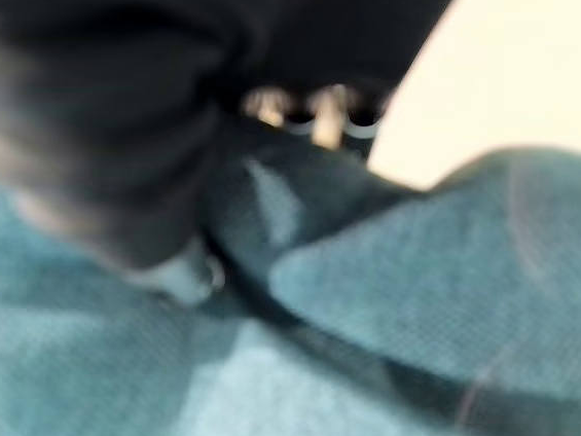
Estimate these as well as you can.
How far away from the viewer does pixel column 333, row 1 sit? 2.7 in.
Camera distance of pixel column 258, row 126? 3.9 in.
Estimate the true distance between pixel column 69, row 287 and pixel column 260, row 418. 2.9 in.
